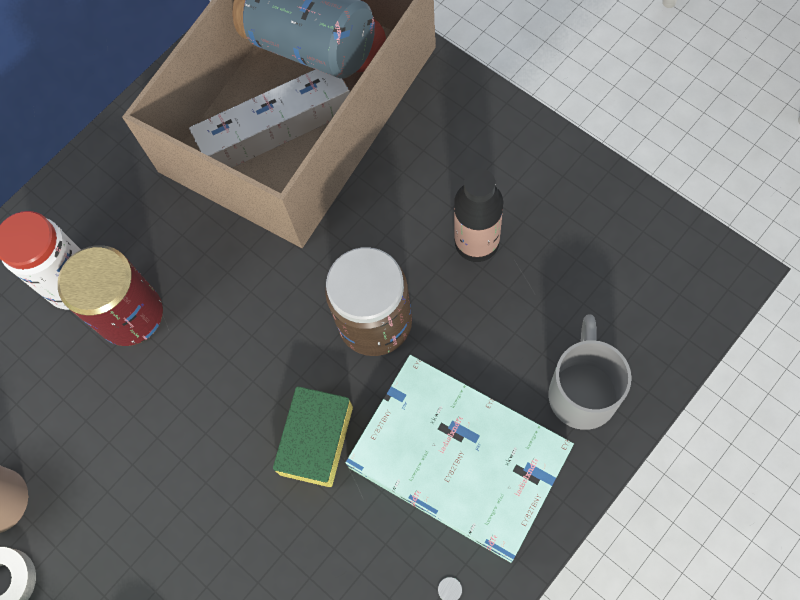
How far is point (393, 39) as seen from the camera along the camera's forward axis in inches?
37.54

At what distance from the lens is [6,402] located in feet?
3.165

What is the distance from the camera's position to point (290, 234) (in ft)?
3.223

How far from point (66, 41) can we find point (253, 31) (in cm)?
52.6

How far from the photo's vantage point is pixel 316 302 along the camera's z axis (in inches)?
38.67

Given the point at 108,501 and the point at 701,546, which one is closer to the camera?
the point at 108,501

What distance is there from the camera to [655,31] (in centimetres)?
189.7

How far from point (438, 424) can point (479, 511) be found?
9.3 cm

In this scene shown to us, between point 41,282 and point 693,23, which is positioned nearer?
point 41,282

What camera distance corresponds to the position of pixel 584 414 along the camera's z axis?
2.815 ft

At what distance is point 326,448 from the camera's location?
2.921 feet

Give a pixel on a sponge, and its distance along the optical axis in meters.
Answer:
(313, 436), 0.895 meters

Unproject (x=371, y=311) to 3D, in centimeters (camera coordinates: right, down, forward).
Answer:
(-2.7, 1.1, 85.0)

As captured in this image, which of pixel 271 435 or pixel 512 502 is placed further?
pixel 271 435

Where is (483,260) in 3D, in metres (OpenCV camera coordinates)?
(0.091, -0.043, 0.985)

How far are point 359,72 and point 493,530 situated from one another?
0.553 m

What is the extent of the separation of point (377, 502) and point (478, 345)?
0.194 metres

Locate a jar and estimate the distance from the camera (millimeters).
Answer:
(369, 301), 853 millimeters

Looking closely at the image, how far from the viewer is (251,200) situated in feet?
3.117
